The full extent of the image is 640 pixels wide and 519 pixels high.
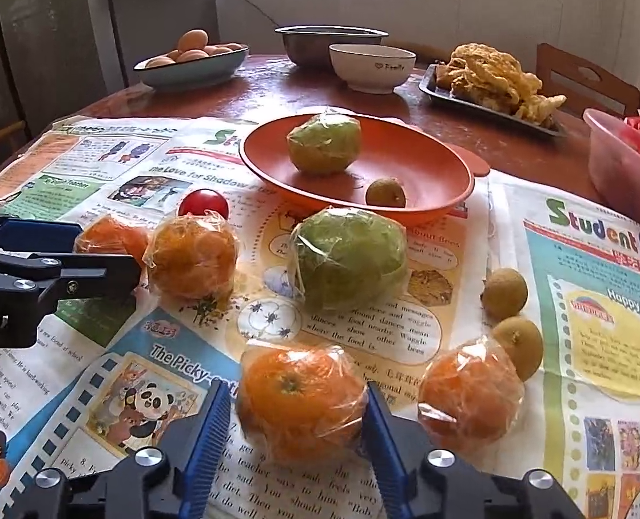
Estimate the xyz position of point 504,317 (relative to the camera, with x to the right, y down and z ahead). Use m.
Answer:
(0.089, 0.025, 0.150)

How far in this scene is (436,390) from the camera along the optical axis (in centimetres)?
10.1

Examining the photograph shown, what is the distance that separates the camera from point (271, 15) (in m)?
1.07

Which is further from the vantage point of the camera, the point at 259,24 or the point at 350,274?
the point at 259,24

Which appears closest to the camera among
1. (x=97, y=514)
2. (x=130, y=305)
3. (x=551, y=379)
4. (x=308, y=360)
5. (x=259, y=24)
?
(x=97, y=514)

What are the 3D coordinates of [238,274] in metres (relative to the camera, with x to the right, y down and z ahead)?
(-0.040, 0.007, 0.170)

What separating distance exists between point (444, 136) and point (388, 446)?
31.8 centimetres

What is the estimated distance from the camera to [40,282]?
95mm

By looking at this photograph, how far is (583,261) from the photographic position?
193 millimetres

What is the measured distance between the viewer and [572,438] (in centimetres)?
10.6

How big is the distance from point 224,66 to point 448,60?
3.046 ft

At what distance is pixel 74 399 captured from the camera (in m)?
0.11

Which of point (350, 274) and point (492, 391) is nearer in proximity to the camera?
point (492, 391)

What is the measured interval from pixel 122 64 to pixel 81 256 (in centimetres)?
91.1

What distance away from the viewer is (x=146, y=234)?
0.516 ft

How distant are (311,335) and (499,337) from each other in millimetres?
78

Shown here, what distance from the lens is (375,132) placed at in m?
0.27
